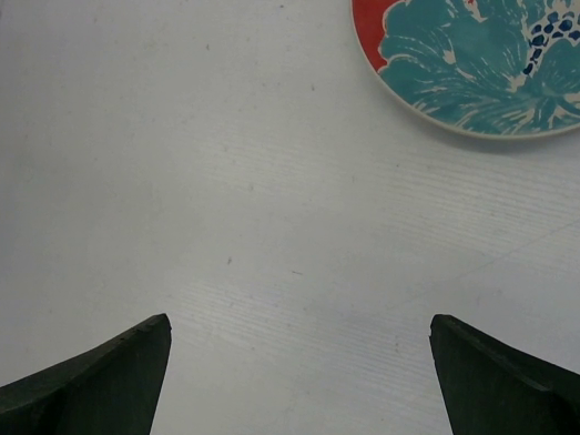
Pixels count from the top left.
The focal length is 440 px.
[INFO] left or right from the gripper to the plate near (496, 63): Right
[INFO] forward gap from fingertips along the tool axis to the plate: 19 centimeters
